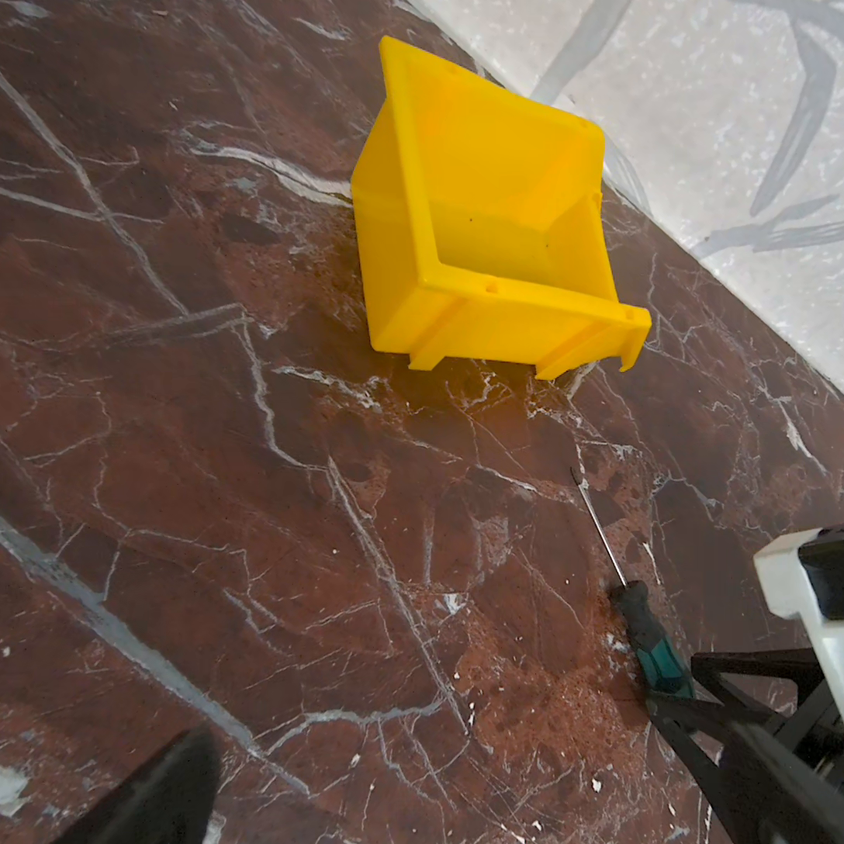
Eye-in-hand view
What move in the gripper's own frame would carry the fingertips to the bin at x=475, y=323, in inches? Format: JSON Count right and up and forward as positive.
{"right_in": 0.3, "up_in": 1.2, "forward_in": 7.9}

